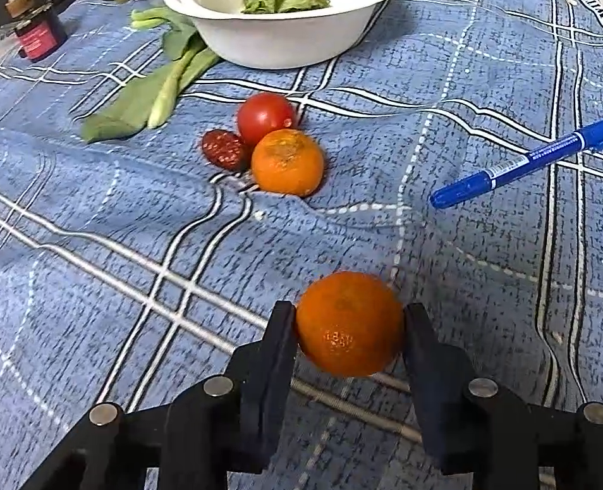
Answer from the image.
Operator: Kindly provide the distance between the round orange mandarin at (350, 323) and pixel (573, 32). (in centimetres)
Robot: 28
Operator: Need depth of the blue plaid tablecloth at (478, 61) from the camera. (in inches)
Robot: 8
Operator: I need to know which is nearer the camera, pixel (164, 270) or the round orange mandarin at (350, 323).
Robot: round orange mandarin at (350, 323)
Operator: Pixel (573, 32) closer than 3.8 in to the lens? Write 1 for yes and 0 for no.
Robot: 0
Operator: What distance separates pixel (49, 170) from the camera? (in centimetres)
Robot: 22
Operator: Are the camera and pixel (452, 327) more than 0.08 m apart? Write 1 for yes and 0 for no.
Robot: 1
